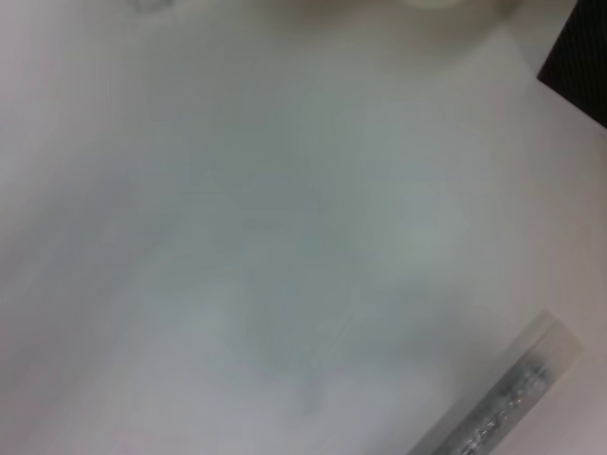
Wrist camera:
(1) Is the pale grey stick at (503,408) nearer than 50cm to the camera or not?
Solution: yes
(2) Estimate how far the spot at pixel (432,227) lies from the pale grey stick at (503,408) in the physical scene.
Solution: 7.7cm
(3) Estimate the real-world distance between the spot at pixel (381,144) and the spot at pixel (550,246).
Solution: 8.3cm
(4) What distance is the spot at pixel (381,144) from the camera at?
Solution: 25.8cm
